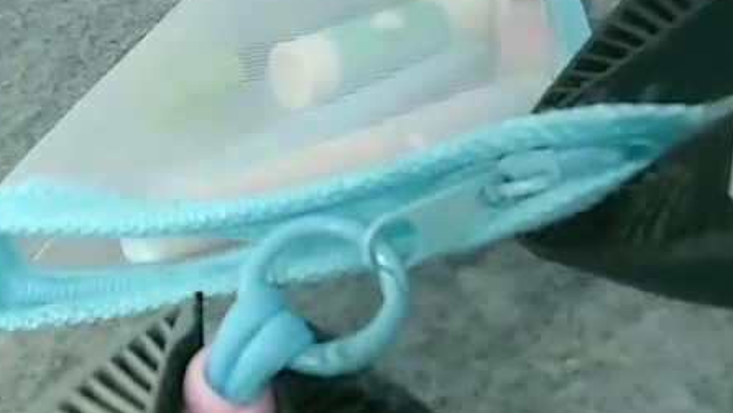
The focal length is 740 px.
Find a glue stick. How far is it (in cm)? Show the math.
Position in the image: (336, 58)
Endpoints: (270, 82), (490, 9)
Span in the image = √((490 - 270)² + (82 - 9)²) = 232 px
Actual span ≈ 7.5 cm
Depth = focal length · actual span / span in the image = 740 · 7.5 / 232 = 23.9 cm
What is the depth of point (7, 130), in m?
0.259
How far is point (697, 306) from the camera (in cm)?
17.8
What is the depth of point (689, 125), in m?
0.128
